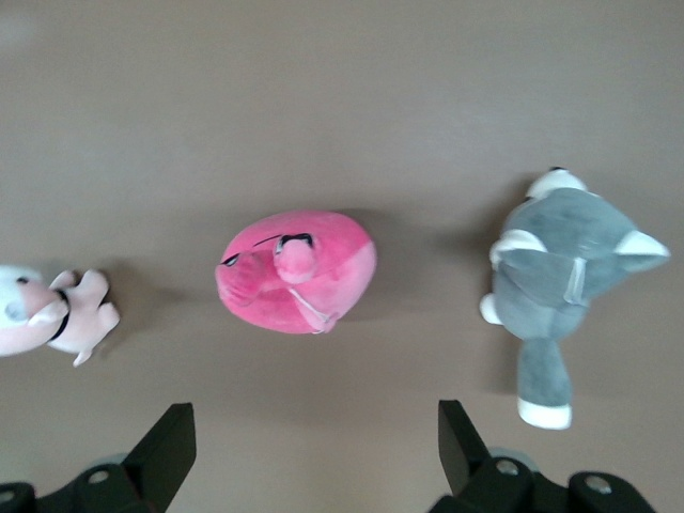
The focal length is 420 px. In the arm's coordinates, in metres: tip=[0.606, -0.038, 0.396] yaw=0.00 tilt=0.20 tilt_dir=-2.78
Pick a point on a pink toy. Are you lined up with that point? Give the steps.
Pink toy: pixel (297, 267)
Going straight down, the gripper lands at: (390, 247)
Gap right in the picture ≈ -0.070 m
Gap up in the picture ≈ 0.011 m (as if seen from straight overhead; perspective puts the point's pixel below the landing spot)
Picture right, in the arm's axes = (cos(yaw), sin(yaw)) = (cos(0.00), sin(0.00)) = (1.000, 0.000)
Picture up, in the arm's axes = (-sin(yaw), cos(yaw)) = (0.000, 1.000)
Move = gap right × picture right + gap up × picture up = -0.070 × (1.000, 0.000) + 0.011 × (0.000, 1.000) = (-0.070, 0.011) m
New position = tip + move = (0.606, -0.038) + (-0.070, 0.011) = (0.536, -0.027) m
Length of the move = √((-0.070)² + 0.011²) = 0.071 m
Lined up (within 0.02 m)? 0.071 ≥ 0.02, so no
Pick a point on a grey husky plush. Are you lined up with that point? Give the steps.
Grey husky plush: pixel (566, 246)
Going straight down, the gripper lands at: (390, 247)
Gap right in the picture ≈ 0.168 m
Gap up in the picture ≈ 0.028 m
Picture right, in the arm's axes = (cos(yaw), sin(yaw)) = (cos(0.00), sin(0.00)) = (1.000, 0.000)
Picture up, in the arm's axes = (-sin(yaw), cos(yaw)) = (0.000, 1.000)
Move = gap right × picture right + gap up × picture up = 0.168 × (1.000, 0.000) + 0.028 × (0.000, 1.000) = (0.168, 0.028) m
New position = tip + move = (0.606, -0.038) + (0.168, 0.028) = (0.774, -0.010) m
Length of the move = √(0.168² + 0.028²) = 0.170 m
Lined up (within 0.02 m)? 0.170 ≥ 0.02, so no
